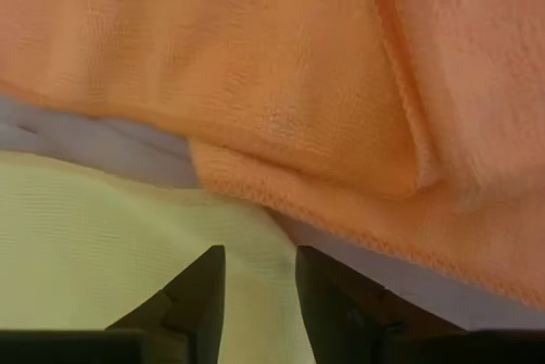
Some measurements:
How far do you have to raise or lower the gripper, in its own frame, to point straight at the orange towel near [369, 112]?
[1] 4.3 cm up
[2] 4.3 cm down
[1] 4.3 cm up
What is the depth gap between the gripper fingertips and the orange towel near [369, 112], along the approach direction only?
1.2 cm
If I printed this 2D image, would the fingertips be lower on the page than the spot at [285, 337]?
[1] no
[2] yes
[1] no
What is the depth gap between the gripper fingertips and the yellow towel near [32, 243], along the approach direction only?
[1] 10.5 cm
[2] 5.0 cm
[2] 5.0 cm
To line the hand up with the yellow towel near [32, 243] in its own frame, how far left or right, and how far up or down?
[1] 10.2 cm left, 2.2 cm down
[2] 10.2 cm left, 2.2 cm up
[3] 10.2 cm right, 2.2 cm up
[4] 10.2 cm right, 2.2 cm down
[1] 10.2 cm left, 2.2 cm down
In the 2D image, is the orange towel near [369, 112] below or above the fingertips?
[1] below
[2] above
[2] above
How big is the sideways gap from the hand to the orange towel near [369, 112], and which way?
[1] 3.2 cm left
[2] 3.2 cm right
[2] 3.2 cm right
